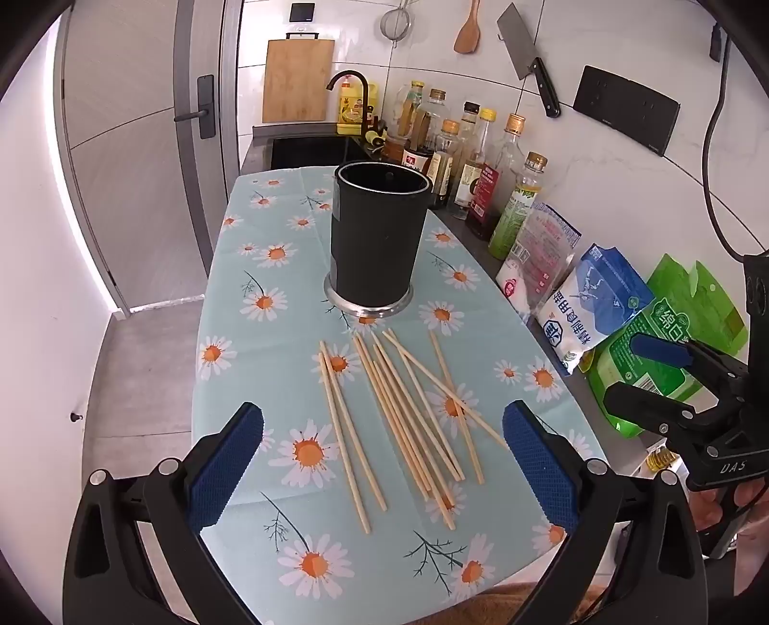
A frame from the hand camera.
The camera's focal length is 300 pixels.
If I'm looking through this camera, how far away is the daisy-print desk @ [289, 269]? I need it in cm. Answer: 40.9
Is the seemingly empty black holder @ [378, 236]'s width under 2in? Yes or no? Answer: no
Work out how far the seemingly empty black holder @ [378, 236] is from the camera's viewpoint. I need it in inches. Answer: 11.6
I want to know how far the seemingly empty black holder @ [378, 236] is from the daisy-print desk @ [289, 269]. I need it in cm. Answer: 17.6
